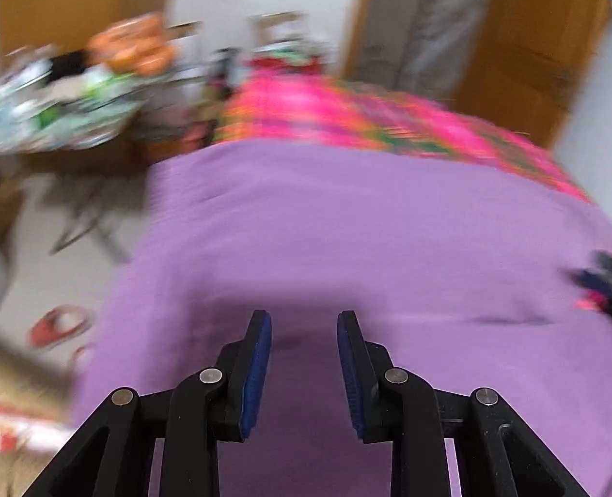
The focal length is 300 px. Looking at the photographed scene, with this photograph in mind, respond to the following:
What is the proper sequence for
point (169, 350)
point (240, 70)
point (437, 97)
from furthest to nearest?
point (437, 97) → point (240, 70) → point (169, 350)

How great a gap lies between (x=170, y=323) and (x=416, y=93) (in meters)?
2.01

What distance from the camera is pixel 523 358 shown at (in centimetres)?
14.0

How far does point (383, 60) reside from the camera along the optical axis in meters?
1.50

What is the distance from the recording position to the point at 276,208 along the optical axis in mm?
198

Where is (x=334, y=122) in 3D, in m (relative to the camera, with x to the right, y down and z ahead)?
(0.034, -0.151, 0.334)

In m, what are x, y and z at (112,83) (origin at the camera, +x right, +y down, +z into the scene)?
(-0.496, -0.418, 0.560)

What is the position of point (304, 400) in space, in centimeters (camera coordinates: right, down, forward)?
(-0.1, 6.6, 11.7)

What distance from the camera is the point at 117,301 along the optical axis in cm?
13.5

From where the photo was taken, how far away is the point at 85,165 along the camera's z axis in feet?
3.65

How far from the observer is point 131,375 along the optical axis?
0.11 m

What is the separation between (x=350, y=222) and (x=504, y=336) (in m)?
0.13

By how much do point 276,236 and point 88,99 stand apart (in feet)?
2.63

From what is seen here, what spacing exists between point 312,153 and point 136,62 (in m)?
0.78

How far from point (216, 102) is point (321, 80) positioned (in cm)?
99.1

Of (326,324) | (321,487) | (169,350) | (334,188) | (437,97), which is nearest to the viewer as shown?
(321,487)

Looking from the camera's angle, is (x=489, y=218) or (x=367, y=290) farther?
(x=489, y=218)

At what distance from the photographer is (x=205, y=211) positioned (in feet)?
0.60

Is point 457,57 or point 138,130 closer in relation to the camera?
point 138,130

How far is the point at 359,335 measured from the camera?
97mm

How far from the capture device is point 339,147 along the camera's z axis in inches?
11.54

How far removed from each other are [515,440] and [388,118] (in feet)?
1.35

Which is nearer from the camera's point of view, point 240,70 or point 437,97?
point 240,70
